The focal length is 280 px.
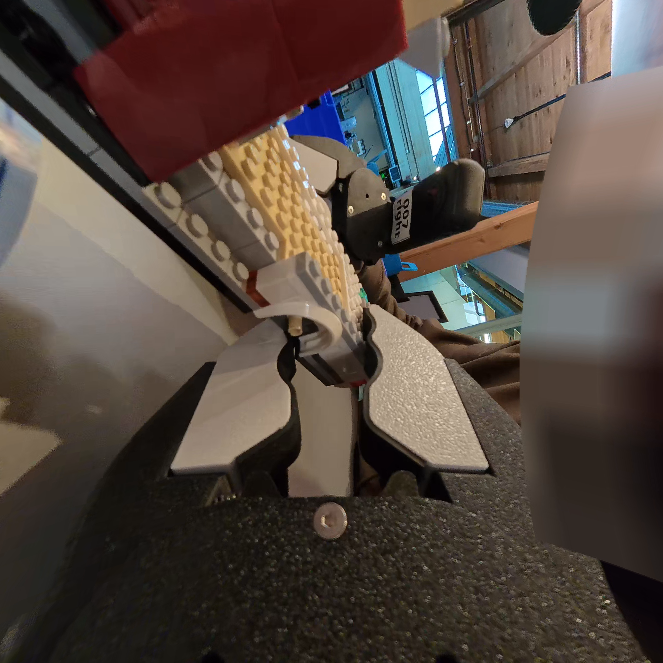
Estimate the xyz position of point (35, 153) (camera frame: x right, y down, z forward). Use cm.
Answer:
(-8.1, -4.9, 7.6)

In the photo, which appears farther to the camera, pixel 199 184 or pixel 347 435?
pixel 347 435

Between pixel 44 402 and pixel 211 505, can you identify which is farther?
pixel 44 402

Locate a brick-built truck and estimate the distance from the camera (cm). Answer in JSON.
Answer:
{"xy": [272, 215], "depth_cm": 7.8}

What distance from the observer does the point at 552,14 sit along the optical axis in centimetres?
114.8

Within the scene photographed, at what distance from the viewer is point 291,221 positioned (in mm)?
89

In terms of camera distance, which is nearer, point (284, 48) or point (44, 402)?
point (284, 48)

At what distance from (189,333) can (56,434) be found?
0.072 meters

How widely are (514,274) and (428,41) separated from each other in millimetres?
4752

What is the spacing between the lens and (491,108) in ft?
15.610

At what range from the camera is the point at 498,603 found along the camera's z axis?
1.60 inches

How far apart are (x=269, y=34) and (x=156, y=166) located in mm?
28

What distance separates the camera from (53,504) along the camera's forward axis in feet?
0.269

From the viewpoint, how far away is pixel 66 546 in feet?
0.265

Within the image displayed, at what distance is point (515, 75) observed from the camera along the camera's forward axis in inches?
157.37

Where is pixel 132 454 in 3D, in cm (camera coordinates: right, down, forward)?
(-4.6, 2.9, 6.4)

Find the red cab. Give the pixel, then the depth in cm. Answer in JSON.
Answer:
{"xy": [233, 71], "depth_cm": 4.2}

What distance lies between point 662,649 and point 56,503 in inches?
12.87

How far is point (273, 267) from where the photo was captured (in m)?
0.078
